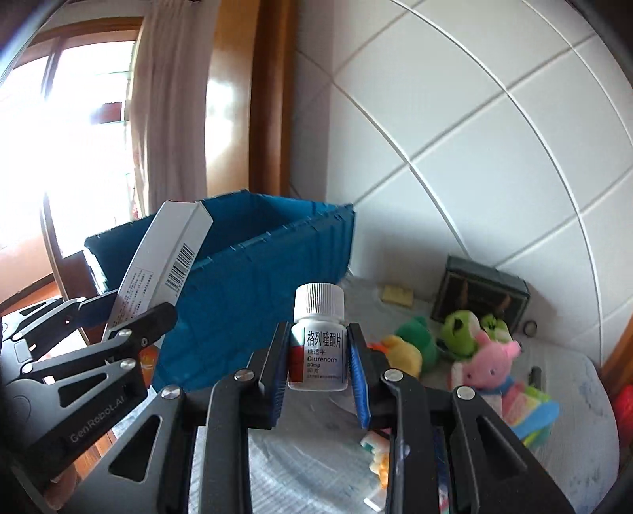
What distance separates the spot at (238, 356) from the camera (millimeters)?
Roughly 352 millimeters
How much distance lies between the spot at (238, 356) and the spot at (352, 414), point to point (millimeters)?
Roughly 245 millimeters
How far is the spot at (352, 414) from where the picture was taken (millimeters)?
Roughly 403 millimeters
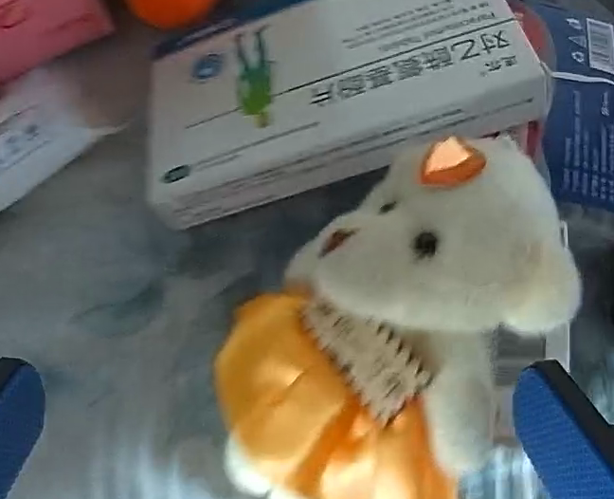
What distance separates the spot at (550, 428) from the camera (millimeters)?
Roughly 96 millimeters
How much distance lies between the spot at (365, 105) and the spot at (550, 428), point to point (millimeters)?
Roughly 99 millimeters
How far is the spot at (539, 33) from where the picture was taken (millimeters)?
Roughly 171 millimeters
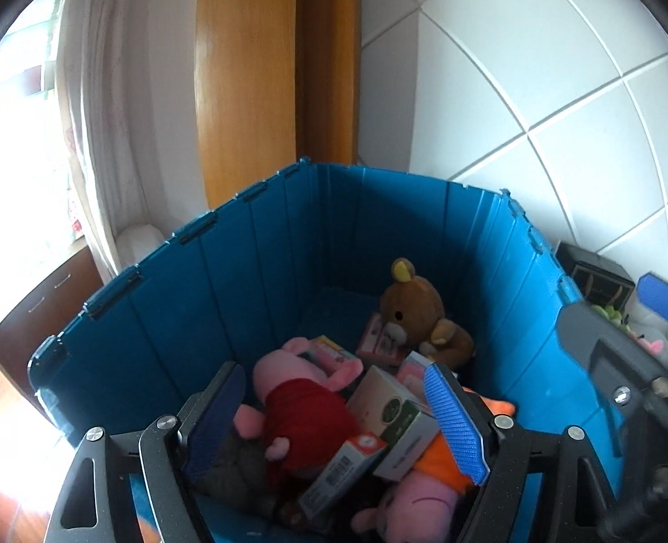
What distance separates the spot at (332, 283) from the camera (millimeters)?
Roughly 659 millimeters
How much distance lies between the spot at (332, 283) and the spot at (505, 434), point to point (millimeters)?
Roughly 601 millimeters
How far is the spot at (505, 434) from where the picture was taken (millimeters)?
Roughly 61 millimeters
